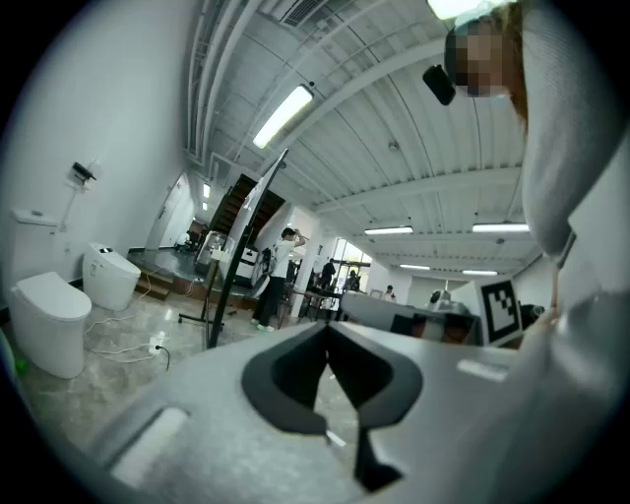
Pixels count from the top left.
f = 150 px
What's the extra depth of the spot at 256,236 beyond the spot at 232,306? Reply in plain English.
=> 1.95 metres more distance.
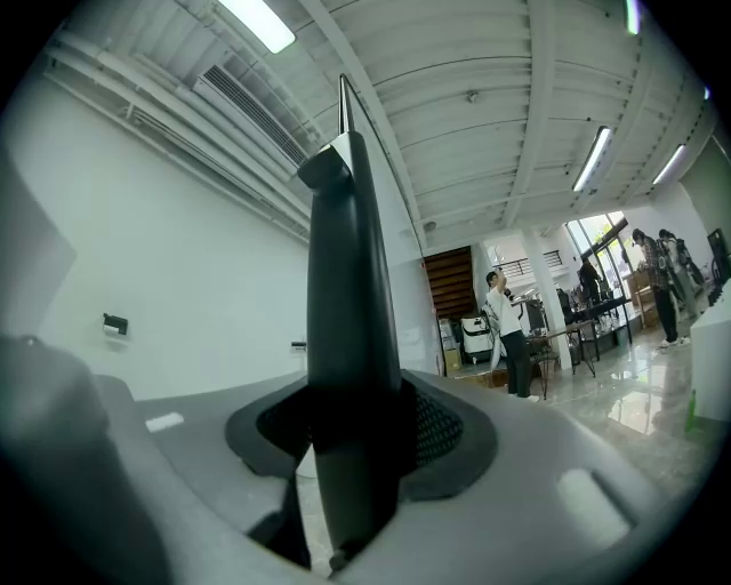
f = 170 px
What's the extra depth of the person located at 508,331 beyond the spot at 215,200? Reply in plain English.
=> 0.37 metres more distance.
